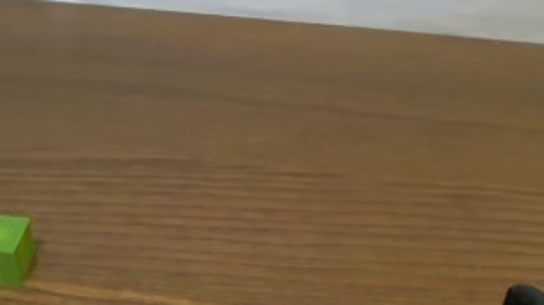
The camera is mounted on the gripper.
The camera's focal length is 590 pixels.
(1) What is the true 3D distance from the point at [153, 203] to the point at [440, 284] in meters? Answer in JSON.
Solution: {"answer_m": 0.178}
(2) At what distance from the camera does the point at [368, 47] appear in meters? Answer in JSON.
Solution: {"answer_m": 0.596}
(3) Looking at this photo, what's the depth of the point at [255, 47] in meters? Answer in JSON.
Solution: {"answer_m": 0.571}
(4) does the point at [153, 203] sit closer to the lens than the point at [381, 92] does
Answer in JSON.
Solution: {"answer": true}
